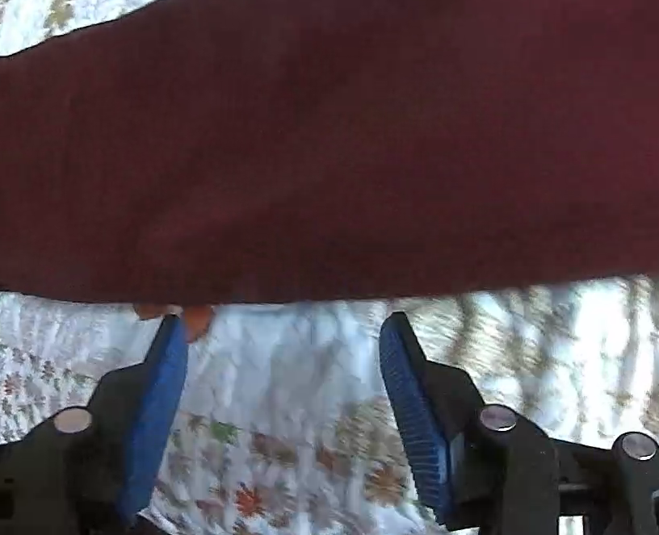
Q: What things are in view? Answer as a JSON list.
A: ["dark red cloth", "floral fabric", "gripper jaws", "small orange-brown object partly hidden by the cloth"]
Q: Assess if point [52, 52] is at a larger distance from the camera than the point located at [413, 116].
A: Yep
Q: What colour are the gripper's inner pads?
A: The gripper's inner pads are blue.
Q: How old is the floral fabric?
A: Can't tell from the photo.
